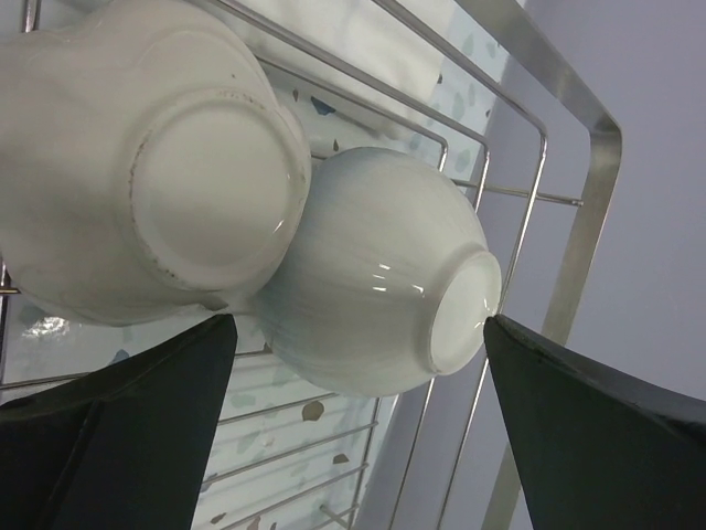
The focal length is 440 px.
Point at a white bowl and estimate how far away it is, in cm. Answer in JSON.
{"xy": [375, 287], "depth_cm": 15.4}
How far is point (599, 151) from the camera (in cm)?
20.1
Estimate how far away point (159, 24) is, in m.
0.108
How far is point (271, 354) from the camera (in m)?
0.232
